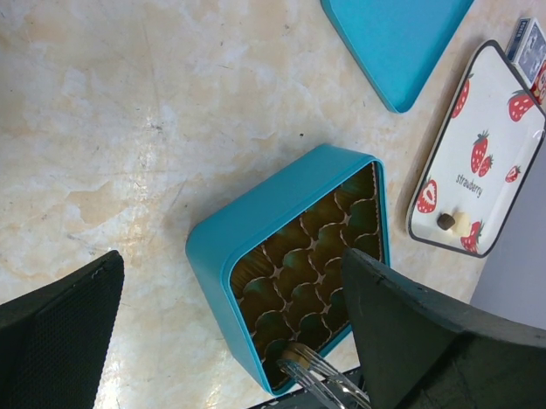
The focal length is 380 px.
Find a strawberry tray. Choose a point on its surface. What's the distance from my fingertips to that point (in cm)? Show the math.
Where the fingertips would meet: pixel (232, 259), depth ≈ 14.9 cm
Strawberry tray: pixel (492, 130), depth ≈ 57.2 cm
Forward = object depth − fingertip depth = 57.2 − 14.9 = 42.3 cm
Right of the fingertips ≈ 39.7 cm
Down from the fingertips ≈ -14.0 cm
Straight-line distance = √(forward² + right² + down²) = √(42.3² + 39.7² + (-14.0)²) = 59.7 cm
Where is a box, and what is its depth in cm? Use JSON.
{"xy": [266, 248], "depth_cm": 30.6}
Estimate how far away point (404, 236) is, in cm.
52.2
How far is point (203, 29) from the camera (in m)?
0.263
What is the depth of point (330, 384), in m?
0.337
